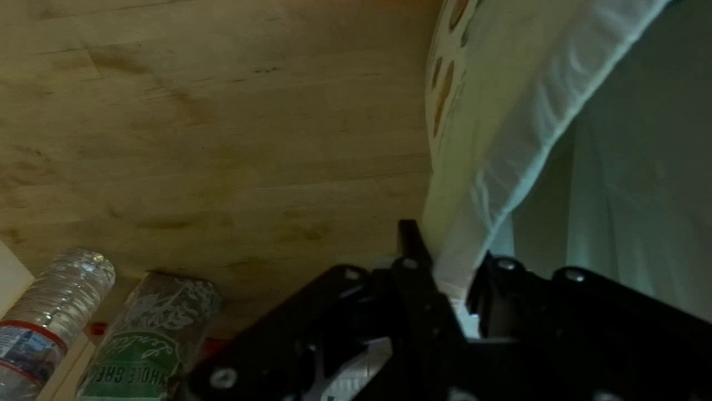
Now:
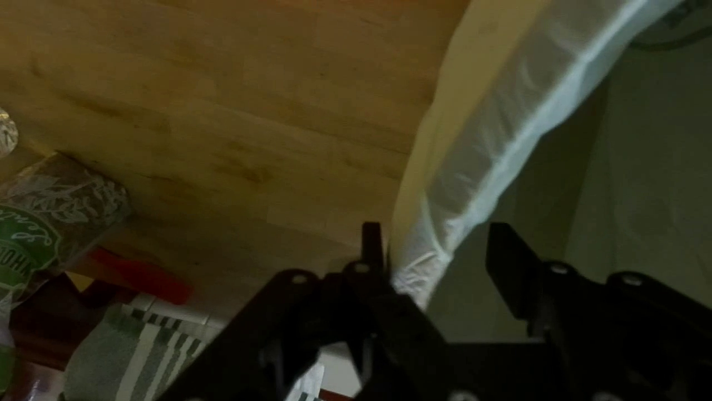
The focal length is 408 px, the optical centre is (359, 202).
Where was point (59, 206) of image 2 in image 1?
[167, 317]
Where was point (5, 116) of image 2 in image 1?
[101, 257]
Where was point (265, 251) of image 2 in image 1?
hidden
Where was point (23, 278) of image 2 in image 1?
[162, 388]
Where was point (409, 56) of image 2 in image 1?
[413, 88]
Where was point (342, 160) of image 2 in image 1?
[386, 194]
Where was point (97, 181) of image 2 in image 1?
[188, 284]
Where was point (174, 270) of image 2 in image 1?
hidden
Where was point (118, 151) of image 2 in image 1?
[196, 253]
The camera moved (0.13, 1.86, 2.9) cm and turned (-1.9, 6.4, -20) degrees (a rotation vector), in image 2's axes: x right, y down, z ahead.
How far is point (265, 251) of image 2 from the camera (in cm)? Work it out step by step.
Same point in image 1: hidden, so can't triangulate
Estimated depth ≈ 45.0 cm
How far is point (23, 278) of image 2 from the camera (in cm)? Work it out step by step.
Same point in image 1: (162, 388)
Lens distortion: small
Corrected for the turn = (162, 388) rotated by (1.9, -6.4, 20) degrees = (52, 294)
Parallax in x = 52 - 23 = 29 px
Pixels from centre = 52 - 359 = -307 px
Depth = (focal length · move right - pixels from centre · move ahead) / parallax = (408 · 0.13 - (-307) · 2.9) / 29 = (53.04 - (-890.3)) / 29 = 943.34 / 29 = 32.5 cm
